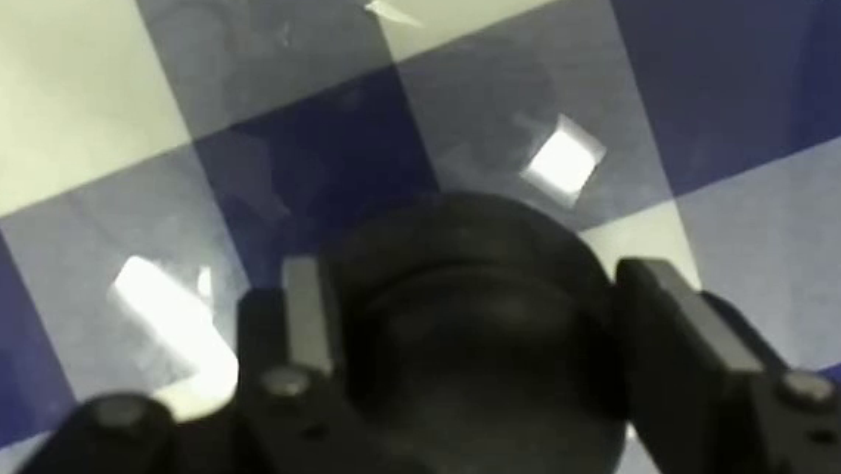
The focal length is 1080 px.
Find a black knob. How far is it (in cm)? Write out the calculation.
Position in the image: (493, 440)
Opposite edges: (366, 224), (615, 473)
Size in pixels = √((615 - 366)² + (473 - 224)²) = 352 px
True size ≈ 5.5 cm
Distance from the camera = focal length · true size / size in pixels = 1080 · 5.5 / 352 = 16.9 cm
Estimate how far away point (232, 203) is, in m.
0.210
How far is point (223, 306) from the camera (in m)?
0.215
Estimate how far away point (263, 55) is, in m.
0.204
